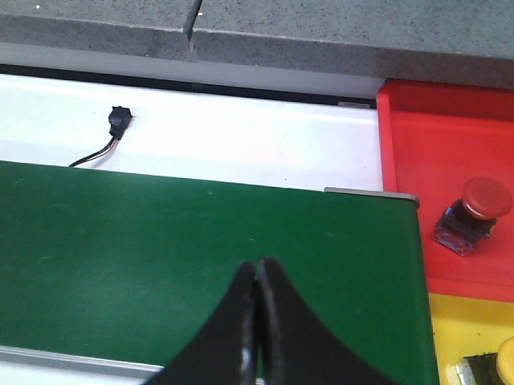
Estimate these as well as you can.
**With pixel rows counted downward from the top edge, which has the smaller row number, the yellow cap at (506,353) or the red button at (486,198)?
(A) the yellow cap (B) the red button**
B

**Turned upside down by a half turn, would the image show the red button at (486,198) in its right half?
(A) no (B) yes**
A

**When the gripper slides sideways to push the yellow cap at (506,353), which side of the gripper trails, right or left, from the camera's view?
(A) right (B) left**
B

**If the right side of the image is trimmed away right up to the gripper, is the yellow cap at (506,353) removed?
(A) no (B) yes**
B

